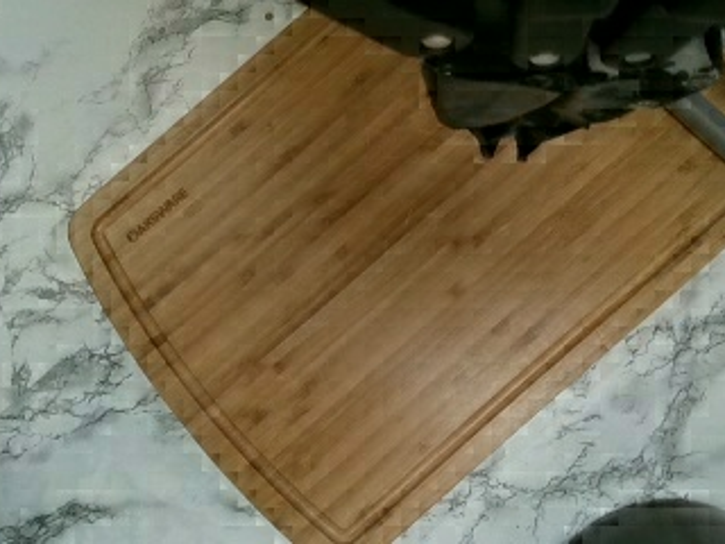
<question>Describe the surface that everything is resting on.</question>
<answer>It is a white surface with a grey marble-like pattern.</answer>
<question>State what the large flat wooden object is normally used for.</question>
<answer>Chopping and slicing food</answer>
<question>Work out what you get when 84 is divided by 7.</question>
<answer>84 divided by 7 is 12.</answer>
<question>Does the spot at (506, 347) sit beyond the 10 inches mark from the camera?</question>
<answer>yes</answer>
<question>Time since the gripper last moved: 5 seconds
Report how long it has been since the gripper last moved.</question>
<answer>5 seconds</answer>
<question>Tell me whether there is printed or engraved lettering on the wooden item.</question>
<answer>Yes, there is lettering near one of its corners.</answer>
